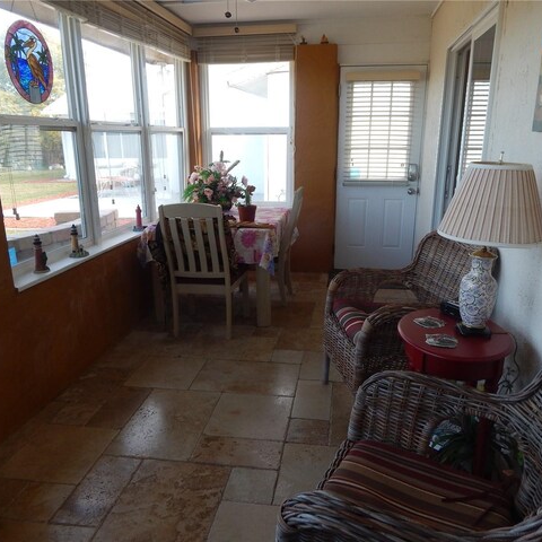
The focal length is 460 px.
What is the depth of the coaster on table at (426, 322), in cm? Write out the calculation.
Edges: (413, 321), (444, 322)
Actual size ≈ 11.9 cm
Size in pixels = √((444 - 413)² + (322 - 321)²) = 31 px
Depth = focal length × actual size / size in pixels = 460 × 11.9 / 31 = 176.6 cm
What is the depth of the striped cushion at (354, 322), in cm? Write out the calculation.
Edges: (382, 303), (349, 339)
Actual size ≈ 24.7 cm
Size in pixels = √((382 - 349)² + (339 - 303)²) = 49 px
Depth = focal length × actual size / size in pixels = 460 × 24.7 / 49 = 231.9 cm
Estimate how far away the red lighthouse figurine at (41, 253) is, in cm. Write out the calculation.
Edges: (38, 234), (40, 273)
Actual size ≈ 19.8 cm
Size in pixels = √((40 - 38)² + (273 - 234)²) = 39 px
Depth = focal length × actual size / size in pixels = 460 × 19.8 / 39 = 233.5 cm
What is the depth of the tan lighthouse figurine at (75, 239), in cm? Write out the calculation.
Edges: (75, 224), (74, 258)
Actual size ≈ 19.8 cm
Size in pixels = √((75 - 74)² + (258 - 224)²) = 34 px
Depth = focal length × actual size / size in pixels = 460 × 19.8 / 34 = 267.9 cm
